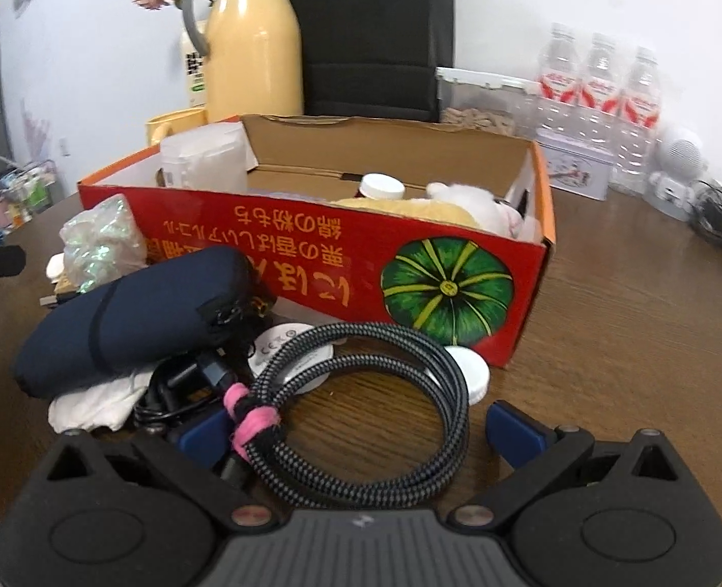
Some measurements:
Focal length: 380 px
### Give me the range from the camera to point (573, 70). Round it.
Somewhere near 16 inches.

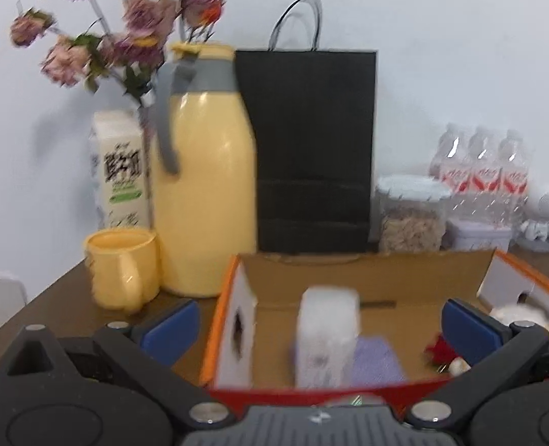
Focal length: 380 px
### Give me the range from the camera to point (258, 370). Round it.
Somewhere near 13 inches.

